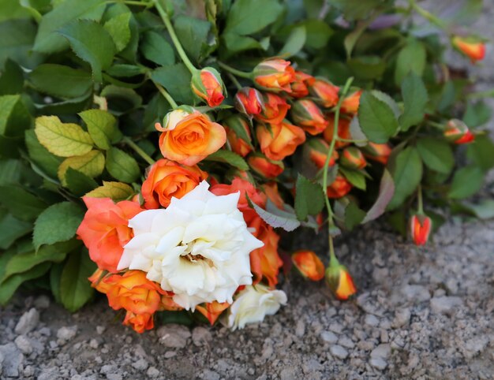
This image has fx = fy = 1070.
**How far off is the orange rose at [106, 229] from whoever took this picture? Report lengths in millimetres. Tell me briefly.**
Maybe 574 mm.

**The green leaf at [61, 80] is how far from the rose bud at [279, 139]? Report lengths in millimetres. Answer in a sentence.**
The distance is about 136 mm.

**The white rose at [193, 247] closer than 310 mm to the lens? True or false?**
False.

